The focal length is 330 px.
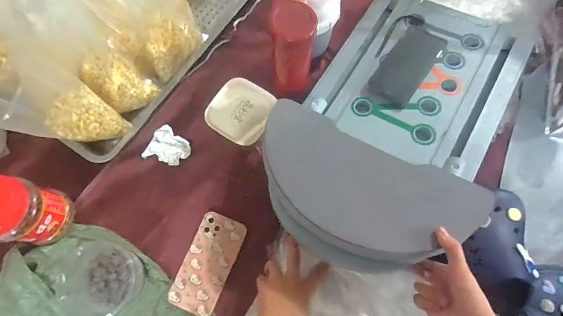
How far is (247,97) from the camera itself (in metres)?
0.59

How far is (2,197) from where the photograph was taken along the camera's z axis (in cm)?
45.4

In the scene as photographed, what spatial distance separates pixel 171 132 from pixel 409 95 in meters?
0.42

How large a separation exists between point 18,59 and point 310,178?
531 millimetres

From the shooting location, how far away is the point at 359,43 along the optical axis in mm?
611

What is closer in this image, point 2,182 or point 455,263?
point 455,263

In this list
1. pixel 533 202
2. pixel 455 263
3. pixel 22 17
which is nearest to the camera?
pixel 455 263

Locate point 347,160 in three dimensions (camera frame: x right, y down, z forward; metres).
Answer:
(0.100, 0.003, 0.496)

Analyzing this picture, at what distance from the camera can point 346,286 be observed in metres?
0.54

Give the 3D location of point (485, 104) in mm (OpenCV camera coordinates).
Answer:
(331, -86, 530)

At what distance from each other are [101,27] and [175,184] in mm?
294

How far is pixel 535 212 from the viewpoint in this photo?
1.920ft

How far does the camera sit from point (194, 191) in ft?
1.98

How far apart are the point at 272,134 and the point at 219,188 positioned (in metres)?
0.17

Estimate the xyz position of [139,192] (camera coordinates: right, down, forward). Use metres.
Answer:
(-0.258, 0.063, 0.597)

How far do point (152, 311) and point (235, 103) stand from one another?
0.38m

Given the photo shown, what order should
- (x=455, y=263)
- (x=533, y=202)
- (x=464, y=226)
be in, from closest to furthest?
1. (x=455, y=263)
2. (x=464, y=226)
3. (x=533, y=202)

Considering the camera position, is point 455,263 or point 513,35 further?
point 513,35

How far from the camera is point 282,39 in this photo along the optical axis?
465 mm

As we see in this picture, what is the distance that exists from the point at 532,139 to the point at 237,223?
1.875 feet

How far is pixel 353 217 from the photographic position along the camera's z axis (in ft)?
1.61

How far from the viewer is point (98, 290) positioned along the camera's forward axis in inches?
20.74

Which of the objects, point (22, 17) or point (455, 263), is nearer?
point (455, 263)
